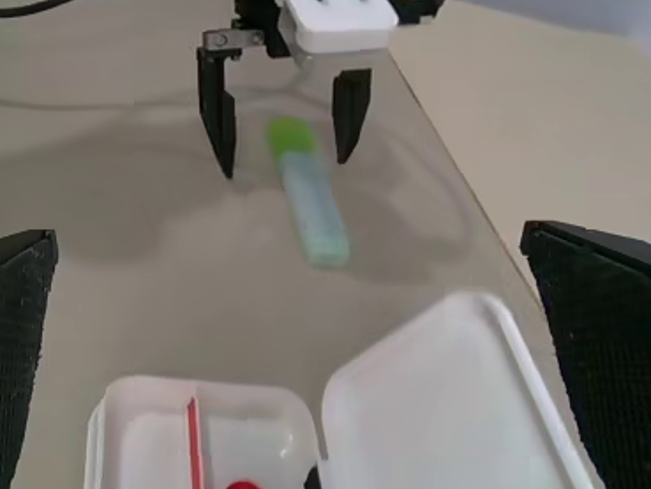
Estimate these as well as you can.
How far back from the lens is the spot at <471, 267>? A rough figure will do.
0.42 m.
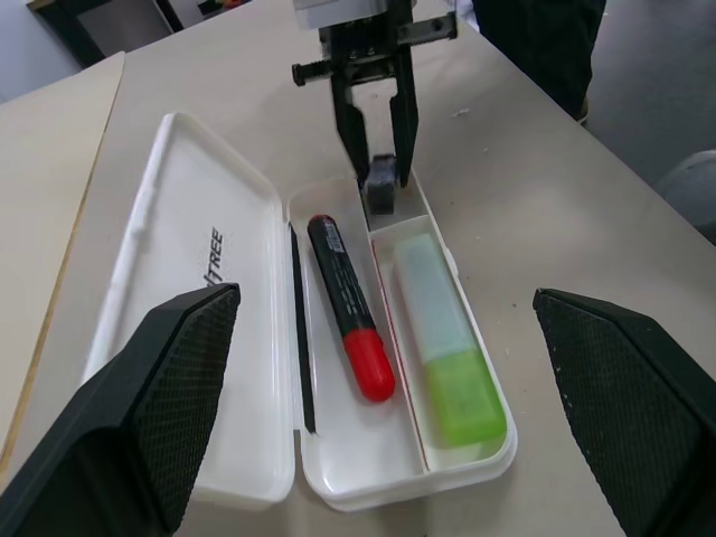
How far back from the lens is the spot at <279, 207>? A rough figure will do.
0.28 m.
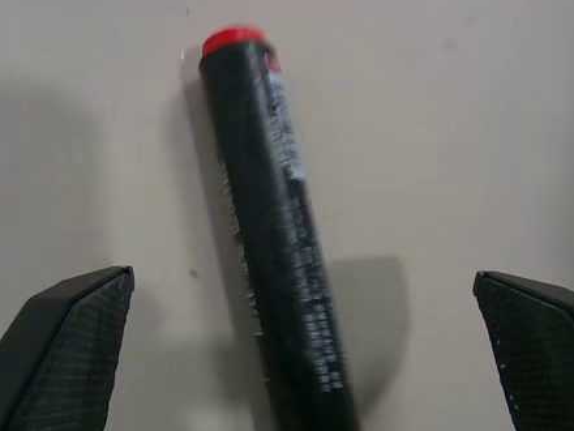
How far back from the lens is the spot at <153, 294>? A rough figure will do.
0.12 m.
